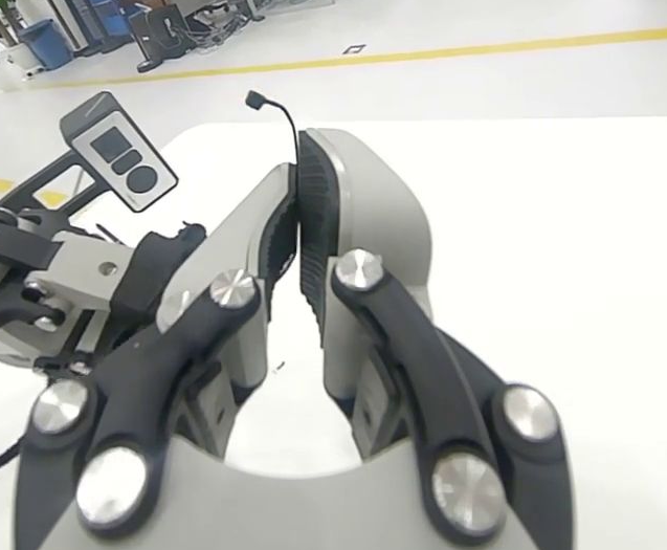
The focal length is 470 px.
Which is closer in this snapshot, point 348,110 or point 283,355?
point 283,355

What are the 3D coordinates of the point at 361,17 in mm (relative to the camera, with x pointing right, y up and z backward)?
(202, 1815, -2979)

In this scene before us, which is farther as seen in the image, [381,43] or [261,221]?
[381,43]

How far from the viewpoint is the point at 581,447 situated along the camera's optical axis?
1.033 feet

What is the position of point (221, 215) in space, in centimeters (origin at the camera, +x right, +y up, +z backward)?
(-14.5, 8.1, -58.8)

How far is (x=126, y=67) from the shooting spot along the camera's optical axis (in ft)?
12.198

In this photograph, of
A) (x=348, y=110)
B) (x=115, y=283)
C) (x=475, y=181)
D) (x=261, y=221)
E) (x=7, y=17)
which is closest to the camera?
(x=261, y=221)

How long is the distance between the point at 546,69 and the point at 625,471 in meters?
2.023

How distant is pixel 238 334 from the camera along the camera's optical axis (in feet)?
0.276

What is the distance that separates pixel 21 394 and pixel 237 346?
0.485 metres

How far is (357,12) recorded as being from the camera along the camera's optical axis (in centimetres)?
309.0

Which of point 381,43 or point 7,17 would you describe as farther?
point 7,17

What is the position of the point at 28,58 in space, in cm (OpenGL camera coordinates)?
(-325.3, 227.5, -429.0)

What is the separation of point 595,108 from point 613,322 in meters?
1.615

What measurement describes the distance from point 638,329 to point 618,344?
19 millimetres

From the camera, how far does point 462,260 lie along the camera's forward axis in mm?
432

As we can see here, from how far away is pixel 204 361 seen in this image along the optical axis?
3.18 inches

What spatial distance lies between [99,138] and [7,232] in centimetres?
8.9

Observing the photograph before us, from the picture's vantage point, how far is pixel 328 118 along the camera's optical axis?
2.127 meters

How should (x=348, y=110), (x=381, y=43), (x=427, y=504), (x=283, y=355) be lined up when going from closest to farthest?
(x=427, y=504) < (x=283, y=355) < (x=348, y=110) < (x=381, y=43)

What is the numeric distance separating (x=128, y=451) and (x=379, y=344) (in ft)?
0.134

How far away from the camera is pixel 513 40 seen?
84.91 inches

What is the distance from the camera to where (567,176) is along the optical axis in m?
0.463
